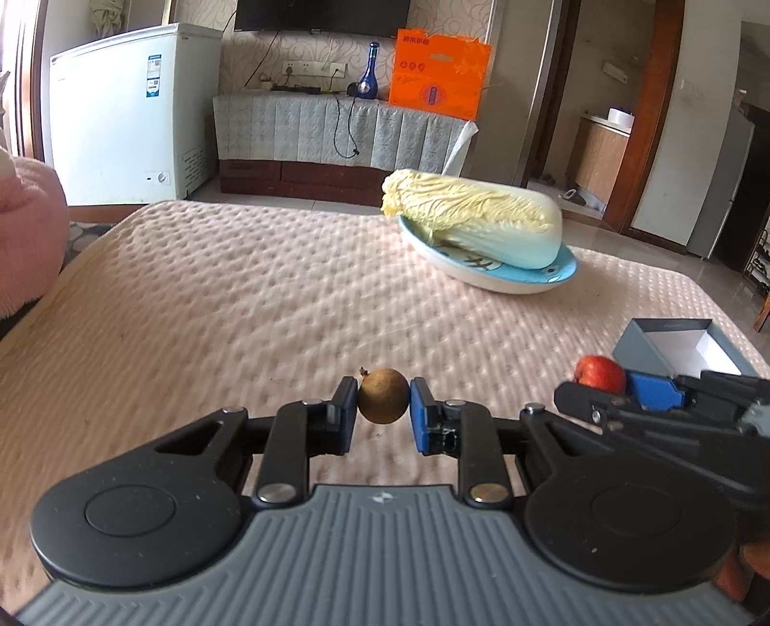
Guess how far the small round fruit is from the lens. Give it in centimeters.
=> About 13.0 centimetres.
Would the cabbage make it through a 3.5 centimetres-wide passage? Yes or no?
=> No.
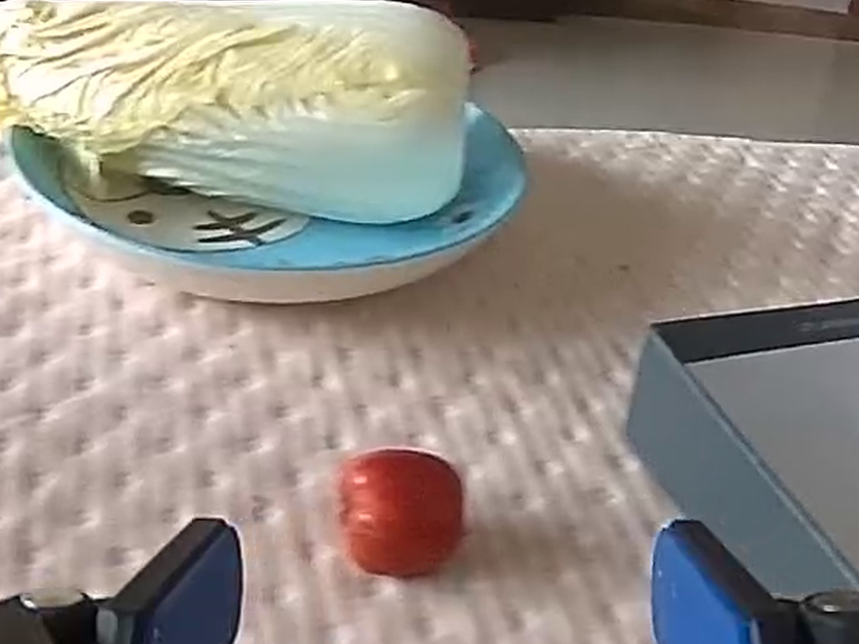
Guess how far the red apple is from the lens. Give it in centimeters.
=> About 28.9 centimetres.
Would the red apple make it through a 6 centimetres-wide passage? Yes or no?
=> Yes.
